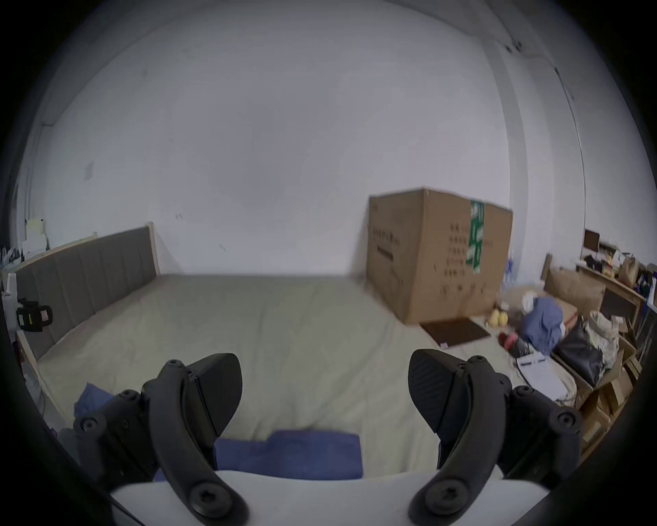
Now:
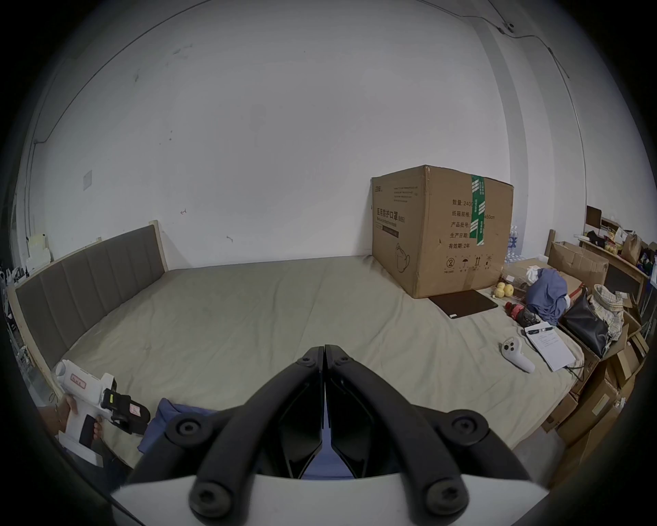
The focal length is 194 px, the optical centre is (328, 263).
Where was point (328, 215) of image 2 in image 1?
[324, 232]
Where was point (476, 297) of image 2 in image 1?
[469, 326]
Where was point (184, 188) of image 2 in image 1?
[182, 192]
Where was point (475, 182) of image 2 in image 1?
[475, 208]
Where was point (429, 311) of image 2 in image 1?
[419, 340]
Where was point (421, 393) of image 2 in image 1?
[404, 429]
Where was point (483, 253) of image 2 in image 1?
[479, 281]
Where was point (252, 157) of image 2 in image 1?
[251, 167]
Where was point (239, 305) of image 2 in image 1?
[226, 320]
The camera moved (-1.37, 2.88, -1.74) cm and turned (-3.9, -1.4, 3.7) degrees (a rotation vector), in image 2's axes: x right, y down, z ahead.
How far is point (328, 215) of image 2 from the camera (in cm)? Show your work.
Same point in image 1: (324, 232)
Lens distortion: small
Without the rotation = (324, 232) rotated by (3.9, 1.4, -3.7) degrees = (326, 218)
Parallax in y = 218 - 215 = 3 px, too small to triangulate
Depth ≈ 117.1 cm
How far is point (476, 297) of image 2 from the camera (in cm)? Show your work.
Same point in image 1: (469, 326)
Lens distortion: too large to triangulate
Depth ≈ 65.9 cm
